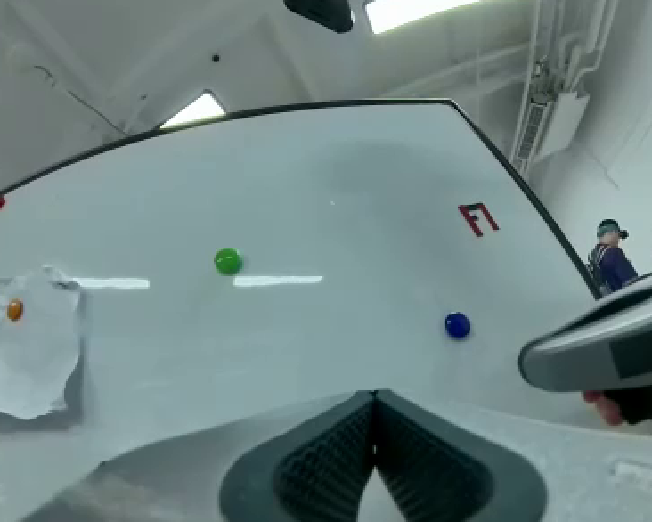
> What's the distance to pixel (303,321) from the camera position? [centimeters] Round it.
Roughly 27cm.
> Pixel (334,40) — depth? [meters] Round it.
It's 1.76m away.
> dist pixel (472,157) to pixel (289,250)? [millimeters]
Just about 355mm.
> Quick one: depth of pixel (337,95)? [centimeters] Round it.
The camera is 219cm from pixel (337,95).
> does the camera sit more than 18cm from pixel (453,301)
yes
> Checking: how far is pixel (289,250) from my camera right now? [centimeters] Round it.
Around 31cm.
